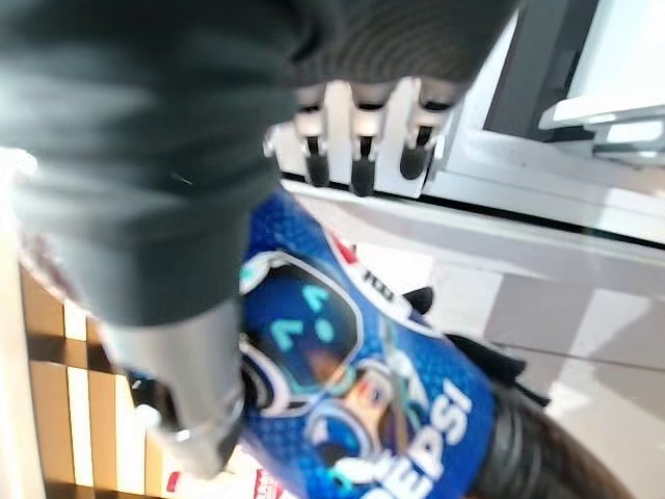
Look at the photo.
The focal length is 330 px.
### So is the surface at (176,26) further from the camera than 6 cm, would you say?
nope

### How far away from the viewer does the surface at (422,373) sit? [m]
0.087

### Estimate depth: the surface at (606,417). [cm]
25.1

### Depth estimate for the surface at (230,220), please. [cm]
6.0

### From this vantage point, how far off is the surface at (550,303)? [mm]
223

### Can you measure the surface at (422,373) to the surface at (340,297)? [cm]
2.9

